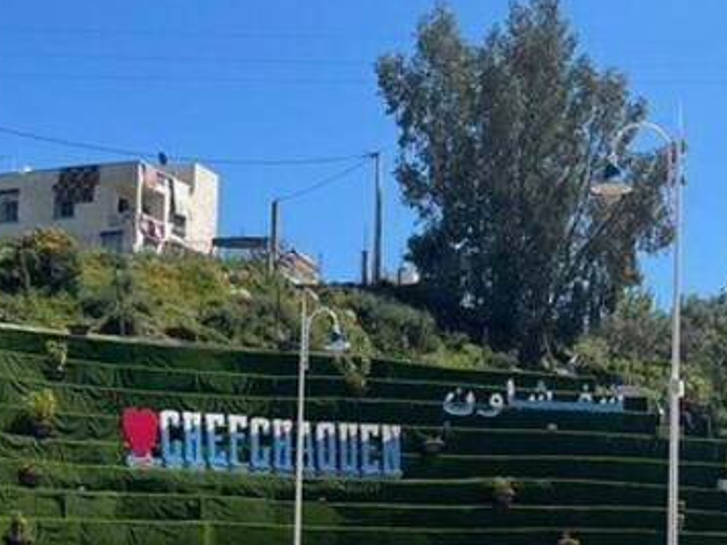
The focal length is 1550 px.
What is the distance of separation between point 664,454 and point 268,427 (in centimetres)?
1247

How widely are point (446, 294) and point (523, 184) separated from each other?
6.18 meters

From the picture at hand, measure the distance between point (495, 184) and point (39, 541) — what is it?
30.6 m

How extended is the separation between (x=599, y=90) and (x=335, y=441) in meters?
24.6

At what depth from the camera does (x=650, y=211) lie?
6403 cm

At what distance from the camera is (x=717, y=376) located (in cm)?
5988

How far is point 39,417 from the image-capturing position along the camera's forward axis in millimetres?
41051

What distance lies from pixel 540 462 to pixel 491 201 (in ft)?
66.5

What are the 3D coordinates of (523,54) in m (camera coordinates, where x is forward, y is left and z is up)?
(64.17, -6.63, 9.01)

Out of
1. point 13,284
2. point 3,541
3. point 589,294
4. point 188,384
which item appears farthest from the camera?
point 589,294

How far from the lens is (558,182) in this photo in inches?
2515

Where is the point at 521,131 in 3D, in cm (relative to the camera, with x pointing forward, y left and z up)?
(6376, -651, 579)

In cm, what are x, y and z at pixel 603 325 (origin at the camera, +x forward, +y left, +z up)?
(6691, -1042, -229)

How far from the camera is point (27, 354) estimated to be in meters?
42.6

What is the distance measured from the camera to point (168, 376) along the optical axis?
44.9 m

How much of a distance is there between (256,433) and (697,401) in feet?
70.1

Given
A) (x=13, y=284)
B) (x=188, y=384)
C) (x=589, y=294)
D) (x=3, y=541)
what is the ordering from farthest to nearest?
1. (x=589, y=294)
2. (x=13, y=284)
3. (x=188, y=384)
4. (x=3, y=541)

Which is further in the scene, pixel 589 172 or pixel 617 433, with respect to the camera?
pixel 589 172

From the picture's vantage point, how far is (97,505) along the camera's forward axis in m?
40.3

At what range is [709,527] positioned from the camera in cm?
4542

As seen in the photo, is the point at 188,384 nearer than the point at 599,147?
Yes

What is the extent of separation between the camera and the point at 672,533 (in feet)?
82.9

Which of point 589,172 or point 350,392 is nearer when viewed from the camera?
point 350,392
